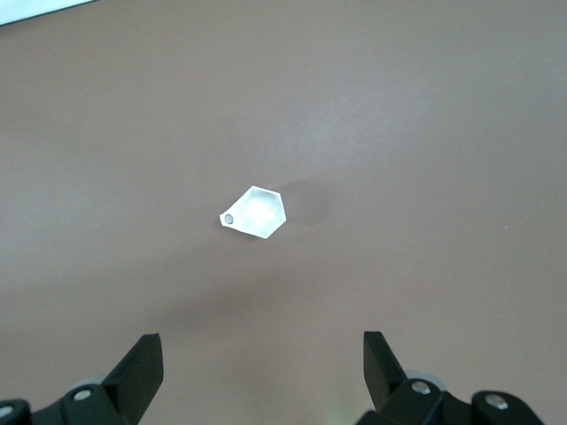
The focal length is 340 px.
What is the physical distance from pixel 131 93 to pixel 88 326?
0.47m

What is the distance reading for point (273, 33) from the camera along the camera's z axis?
609mm

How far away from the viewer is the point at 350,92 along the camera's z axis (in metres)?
0.62

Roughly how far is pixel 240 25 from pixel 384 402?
2.118ft

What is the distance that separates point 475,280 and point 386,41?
475mm

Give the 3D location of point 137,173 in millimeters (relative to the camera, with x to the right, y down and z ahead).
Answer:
(-281, -76, 648)

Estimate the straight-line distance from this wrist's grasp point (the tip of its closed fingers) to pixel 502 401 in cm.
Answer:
9.9

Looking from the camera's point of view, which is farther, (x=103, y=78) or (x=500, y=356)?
(x=500, y=356)

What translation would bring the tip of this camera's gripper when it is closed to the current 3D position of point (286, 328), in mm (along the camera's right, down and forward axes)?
(12, 168, 515)

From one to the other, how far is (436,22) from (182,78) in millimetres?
464

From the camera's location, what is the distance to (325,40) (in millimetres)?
608

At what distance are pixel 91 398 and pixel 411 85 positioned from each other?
651 mm

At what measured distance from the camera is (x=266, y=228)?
640 millimetres

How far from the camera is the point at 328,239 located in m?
0.65

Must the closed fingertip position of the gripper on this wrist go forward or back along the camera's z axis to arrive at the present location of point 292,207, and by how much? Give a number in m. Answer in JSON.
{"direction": "forward", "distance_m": 0.484}

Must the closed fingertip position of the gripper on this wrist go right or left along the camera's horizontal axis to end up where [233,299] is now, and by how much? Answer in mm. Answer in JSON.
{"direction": "left", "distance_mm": 92}

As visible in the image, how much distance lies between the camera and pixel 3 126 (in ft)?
2.10

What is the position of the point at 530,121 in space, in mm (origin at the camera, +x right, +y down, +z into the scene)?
(442, -167, 614)

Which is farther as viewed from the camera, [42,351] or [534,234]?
[42,351]

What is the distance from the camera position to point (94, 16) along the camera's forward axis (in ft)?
2.01

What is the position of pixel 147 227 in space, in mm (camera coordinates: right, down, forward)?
(-267, 26, 661)

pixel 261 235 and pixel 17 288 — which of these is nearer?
pixel 261 235

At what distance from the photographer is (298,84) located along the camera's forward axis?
61.9 cm

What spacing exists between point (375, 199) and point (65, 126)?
599 mm

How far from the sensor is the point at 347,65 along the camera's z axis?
0.61 meters
